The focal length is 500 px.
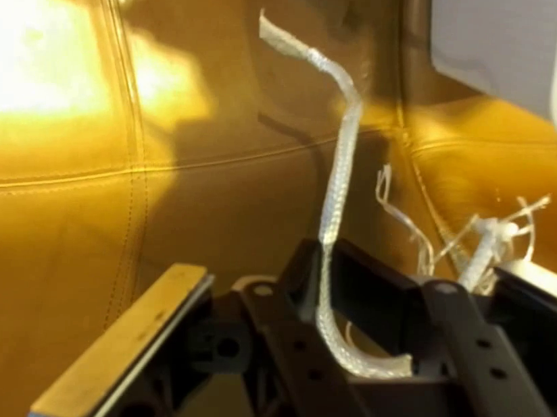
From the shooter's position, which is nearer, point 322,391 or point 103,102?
point 322,391

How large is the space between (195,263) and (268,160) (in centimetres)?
12.0

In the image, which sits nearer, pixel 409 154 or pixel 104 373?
pixel 104 373

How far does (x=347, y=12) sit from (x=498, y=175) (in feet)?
0.55

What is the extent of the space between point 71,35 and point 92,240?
0.15 m

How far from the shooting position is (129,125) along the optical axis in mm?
388

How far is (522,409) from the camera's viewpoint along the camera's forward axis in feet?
0.26

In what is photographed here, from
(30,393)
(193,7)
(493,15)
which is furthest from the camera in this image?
(193,7)

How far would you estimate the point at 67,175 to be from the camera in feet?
1.28

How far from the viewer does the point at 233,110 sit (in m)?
0.39

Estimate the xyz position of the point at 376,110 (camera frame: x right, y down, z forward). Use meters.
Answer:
(0.076, -0.077, 0.398)

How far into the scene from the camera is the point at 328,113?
39.8 centimetres

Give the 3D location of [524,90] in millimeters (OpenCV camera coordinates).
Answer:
(133, -64, 283)

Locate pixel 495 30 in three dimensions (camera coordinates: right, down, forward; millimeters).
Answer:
(123, -102, 297)

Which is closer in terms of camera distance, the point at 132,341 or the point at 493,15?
the point at 132,341

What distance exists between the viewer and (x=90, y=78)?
1.226 ft

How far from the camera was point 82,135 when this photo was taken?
0.39 m

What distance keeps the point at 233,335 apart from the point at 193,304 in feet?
0.04

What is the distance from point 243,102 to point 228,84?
0.060ft

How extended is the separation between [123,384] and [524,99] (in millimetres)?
269

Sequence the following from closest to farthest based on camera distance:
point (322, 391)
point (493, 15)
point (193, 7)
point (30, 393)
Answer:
point (322, 391), point (30, 393), point (493, 15), point (193, 7)

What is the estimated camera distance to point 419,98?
15.67 inches

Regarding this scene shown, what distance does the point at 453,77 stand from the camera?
359mm
